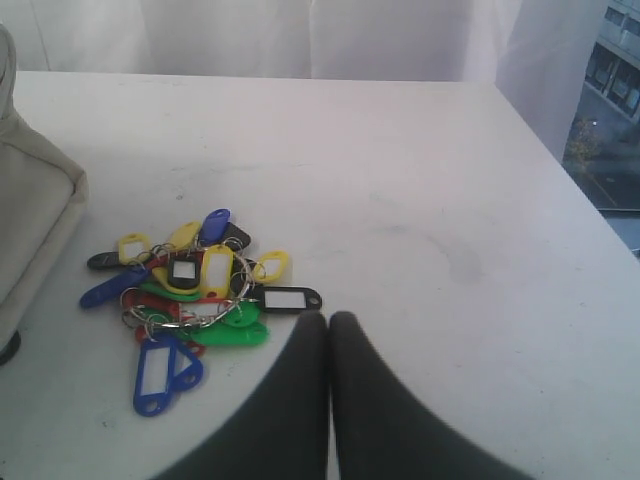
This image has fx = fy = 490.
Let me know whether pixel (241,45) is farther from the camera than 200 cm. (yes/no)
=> no
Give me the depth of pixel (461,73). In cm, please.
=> About 79.1 cm.
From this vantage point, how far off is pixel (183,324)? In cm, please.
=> It's 32.0 cm away.
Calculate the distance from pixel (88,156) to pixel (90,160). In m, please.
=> 0.009 m
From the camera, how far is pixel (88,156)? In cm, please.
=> Approximately 51.5 cm.
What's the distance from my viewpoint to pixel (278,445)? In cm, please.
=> 6.7 cm or so.
